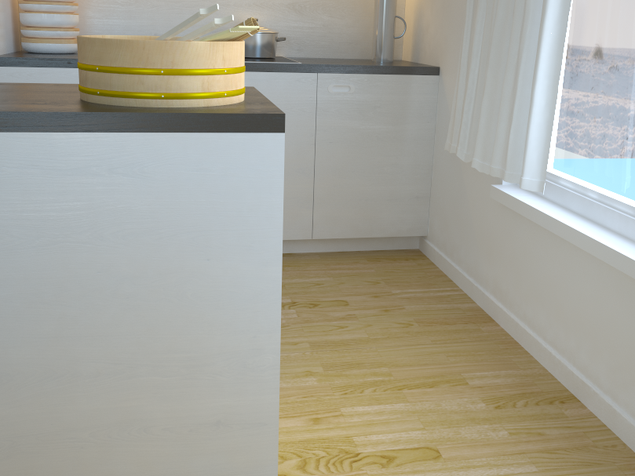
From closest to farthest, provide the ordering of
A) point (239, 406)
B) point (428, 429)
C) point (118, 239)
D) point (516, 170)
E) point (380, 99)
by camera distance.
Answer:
point (118, 239) → point (239, 406) → point (428, 429) → point (516, 170) → point (380, 99)

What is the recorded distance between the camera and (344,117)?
3.28 m

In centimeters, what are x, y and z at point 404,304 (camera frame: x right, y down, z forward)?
(37, 28, 294)

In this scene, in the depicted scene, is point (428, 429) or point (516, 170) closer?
point (428, 429)

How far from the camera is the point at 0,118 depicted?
4.30 feet

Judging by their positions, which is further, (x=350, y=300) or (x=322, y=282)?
(x=322, y=282)

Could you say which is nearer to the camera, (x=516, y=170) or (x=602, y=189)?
(x=602, y=189)

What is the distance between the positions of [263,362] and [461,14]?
2.07m

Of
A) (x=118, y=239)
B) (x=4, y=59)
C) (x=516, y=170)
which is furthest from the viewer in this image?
(x=4, y=59)

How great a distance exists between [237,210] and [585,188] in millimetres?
1350

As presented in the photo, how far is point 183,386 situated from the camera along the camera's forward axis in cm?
155

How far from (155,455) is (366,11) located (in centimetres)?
282

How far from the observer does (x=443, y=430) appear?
6.71ft

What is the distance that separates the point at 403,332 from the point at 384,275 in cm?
62

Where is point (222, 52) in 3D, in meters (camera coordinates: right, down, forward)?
(-0.21, -0.40, 1.48)

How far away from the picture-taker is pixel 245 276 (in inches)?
59.2

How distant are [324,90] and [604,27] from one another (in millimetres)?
1374

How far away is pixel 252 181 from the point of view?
1.44 metres

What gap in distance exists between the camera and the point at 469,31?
9.17 ft

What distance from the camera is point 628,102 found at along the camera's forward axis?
81.7 inches

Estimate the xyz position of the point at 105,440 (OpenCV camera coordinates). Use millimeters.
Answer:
(-465, 443, 1554)

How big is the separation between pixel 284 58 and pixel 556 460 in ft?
7.69

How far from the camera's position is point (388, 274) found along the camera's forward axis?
129 inches
